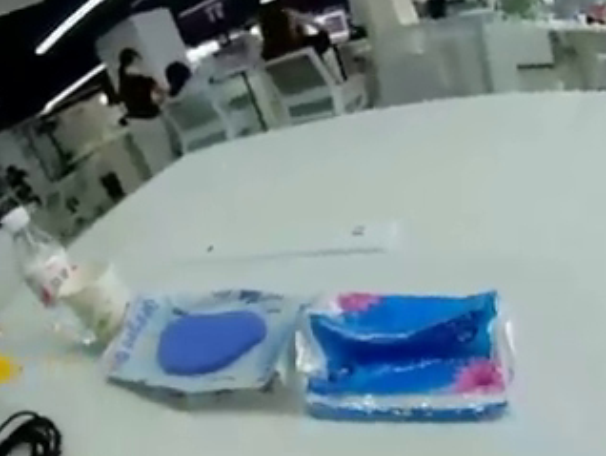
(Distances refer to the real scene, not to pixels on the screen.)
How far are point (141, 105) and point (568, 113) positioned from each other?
11.750ft

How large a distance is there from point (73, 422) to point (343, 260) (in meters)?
0.307

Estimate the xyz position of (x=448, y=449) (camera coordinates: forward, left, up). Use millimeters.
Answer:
(190, -84, -118)

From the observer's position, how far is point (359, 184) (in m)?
0.554

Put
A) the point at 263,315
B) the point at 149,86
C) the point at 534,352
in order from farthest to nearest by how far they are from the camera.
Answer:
the point at 149,86 > the point at 263,315 > the point at 534,352

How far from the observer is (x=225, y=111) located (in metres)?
2.960

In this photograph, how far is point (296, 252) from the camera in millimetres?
438

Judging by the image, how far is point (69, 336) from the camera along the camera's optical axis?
1.458 ft

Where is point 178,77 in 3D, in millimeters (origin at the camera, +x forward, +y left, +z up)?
(3089, 993, 1284)

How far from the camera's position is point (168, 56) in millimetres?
5275

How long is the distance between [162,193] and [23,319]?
16.93 inches

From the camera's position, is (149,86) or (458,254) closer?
(458,254)

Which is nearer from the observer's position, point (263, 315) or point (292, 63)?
point (263, 315)

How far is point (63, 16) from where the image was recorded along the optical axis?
381.8 cm

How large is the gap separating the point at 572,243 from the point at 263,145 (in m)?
0.739

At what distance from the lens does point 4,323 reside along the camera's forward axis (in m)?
0.582

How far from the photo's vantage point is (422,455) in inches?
7.57

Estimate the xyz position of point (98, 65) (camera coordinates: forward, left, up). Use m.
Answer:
(4.849, 2.764, 2.407)

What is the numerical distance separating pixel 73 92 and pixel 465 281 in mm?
5808

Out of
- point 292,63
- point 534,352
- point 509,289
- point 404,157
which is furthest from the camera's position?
point 292,63

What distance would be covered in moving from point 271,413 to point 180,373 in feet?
0.307

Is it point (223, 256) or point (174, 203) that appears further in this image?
point (174, 203)

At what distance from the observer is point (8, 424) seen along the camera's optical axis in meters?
0.317
